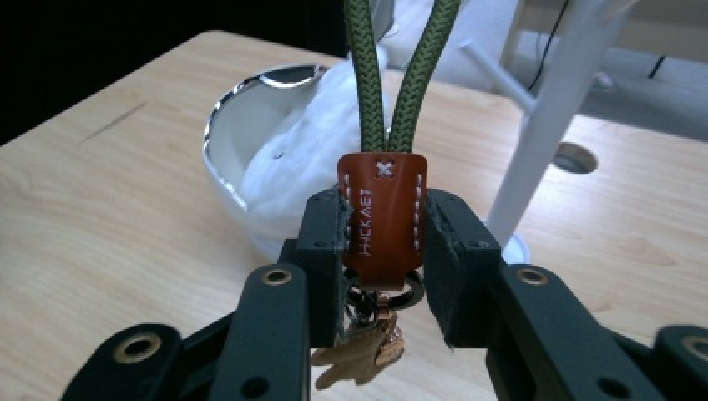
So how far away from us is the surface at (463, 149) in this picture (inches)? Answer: 14.9 in.
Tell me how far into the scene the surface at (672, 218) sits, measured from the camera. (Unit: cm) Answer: 31.4 cm.
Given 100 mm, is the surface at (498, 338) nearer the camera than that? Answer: Yes.
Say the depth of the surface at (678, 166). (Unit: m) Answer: 0.358 m.
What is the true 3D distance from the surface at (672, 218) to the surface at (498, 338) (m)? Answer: 0.346 m.
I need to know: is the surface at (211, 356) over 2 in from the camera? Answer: Yes.
